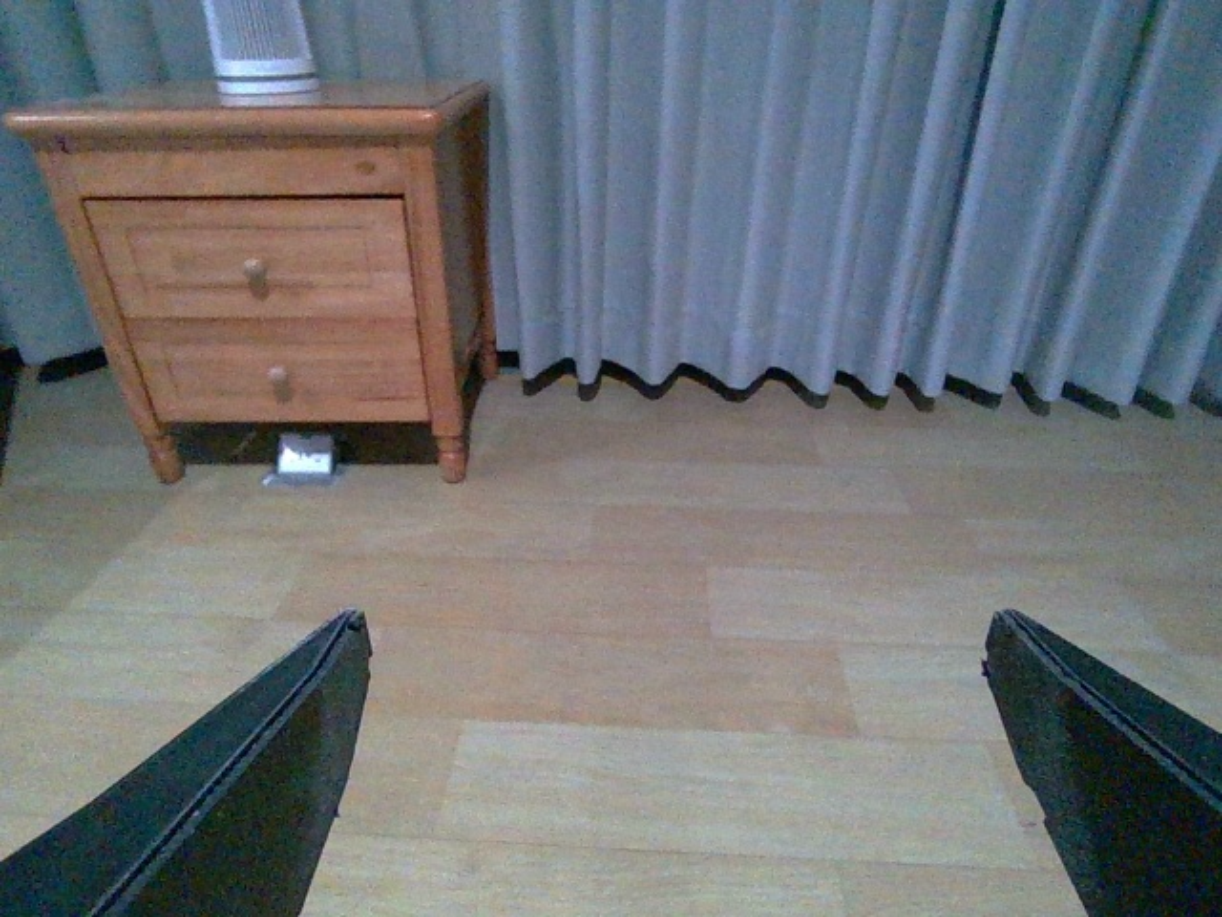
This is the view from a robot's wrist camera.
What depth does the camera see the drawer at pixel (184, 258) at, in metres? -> roughly 0.901 metres
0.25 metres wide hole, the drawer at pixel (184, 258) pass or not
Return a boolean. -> true
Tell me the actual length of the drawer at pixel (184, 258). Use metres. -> roughly 0.365 metres
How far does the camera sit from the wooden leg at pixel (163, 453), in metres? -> roughly 1.043 metres
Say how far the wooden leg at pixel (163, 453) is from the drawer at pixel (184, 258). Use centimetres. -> roughly 29.2 centimetres
